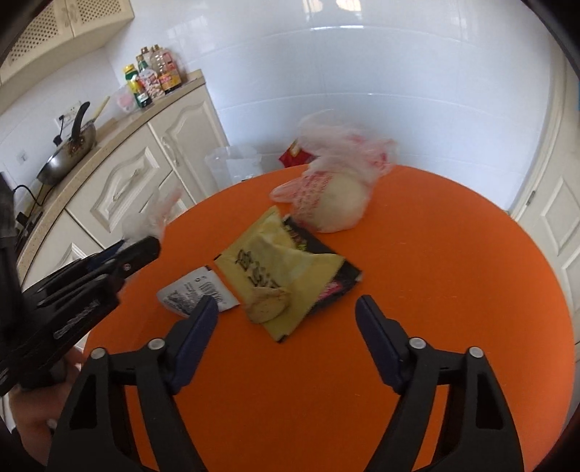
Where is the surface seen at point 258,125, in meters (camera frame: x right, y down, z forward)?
(-0.130, -0.539, 0.963)

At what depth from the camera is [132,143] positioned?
545 millimetres

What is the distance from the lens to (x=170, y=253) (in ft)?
0.735

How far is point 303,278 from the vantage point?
15.2 cm

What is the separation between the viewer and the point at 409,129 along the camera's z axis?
30.86 inches

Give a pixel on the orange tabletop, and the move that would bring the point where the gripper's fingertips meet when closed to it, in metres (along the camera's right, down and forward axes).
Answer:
(453, 272), offset (0.136, -0.009, 0.014)

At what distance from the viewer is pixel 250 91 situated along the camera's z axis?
2.699 feet

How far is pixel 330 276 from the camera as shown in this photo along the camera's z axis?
148mm

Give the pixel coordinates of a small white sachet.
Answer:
[196,294]

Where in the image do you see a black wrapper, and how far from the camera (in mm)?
[346,279], 154 mm

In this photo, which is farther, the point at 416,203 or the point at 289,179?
the point at 289,179

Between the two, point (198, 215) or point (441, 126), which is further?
point (441, 126)

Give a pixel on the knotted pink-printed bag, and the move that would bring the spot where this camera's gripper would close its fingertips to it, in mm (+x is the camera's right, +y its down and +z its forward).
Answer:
[334, 200], offset (38, -67, 45)

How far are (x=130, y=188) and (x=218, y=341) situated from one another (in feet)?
2.155

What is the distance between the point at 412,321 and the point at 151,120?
86.1 centimetres

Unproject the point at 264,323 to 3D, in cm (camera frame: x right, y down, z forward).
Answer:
(-1.6, 6.1, 15.5)

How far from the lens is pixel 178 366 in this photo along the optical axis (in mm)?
65

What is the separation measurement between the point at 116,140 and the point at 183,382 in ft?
2.359

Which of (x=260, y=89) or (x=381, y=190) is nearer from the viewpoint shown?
(x=381, y=190)

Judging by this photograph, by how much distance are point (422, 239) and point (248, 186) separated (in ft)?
0.660

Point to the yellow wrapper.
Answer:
(276, 269)

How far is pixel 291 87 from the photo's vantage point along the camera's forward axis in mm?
780
